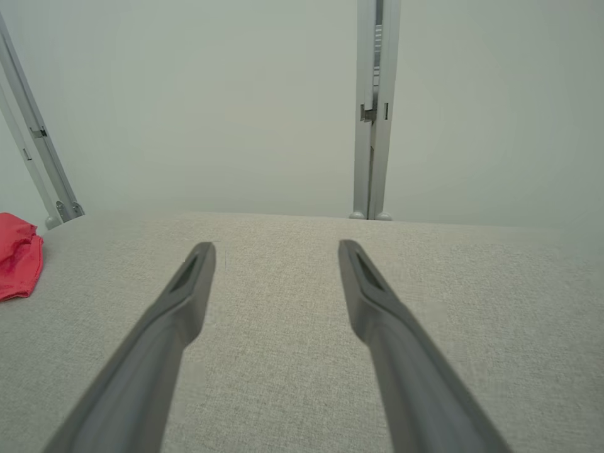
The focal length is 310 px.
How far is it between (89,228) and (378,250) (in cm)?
51.7

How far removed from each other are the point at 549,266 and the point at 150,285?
48.4cm

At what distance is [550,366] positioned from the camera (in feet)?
0.892

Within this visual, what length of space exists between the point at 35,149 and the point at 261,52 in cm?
81.7

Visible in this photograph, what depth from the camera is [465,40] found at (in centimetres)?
60.7

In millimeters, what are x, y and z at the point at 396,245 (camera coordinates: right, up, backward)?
(126, -26, -440)

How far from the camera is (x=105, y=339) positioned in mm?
304

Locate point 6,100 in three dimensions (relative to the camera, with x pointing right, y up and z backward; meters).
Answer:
(-0.838, 0.361, -0.764)

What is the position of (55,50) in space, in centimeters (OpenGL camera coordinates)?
(-69.3, 50.0, -77.5)

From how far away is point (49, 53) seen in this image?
78.3 cm

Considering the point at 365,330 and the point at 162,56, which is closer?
the point at 365,330

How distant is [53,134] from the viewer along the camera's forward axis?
915 mm

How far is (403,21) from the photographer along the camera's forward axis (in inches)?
24.19

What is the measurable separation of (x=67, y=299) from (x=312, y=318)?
1.019 ft

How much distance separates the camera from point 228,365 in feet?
0.906

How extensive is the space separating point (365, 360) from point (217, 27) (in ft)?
2.438

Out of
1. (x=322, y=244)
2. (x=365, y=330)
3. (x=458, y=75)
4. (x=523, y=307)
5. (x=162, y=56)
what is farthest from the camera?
(x=162, y=56)

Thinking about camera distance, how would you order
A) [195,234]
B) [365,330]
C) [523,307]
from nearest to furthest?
[365,330] < [523,307] < [195,234]

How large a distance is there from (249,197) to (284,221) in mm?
377

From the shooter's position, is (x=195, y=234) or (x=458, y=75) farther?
(x=458, y=75)

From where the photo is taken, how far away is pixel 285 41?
0.672m

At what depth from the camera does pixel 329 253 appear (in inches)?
16.64

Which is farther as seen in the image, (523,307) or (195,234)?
(195,234)
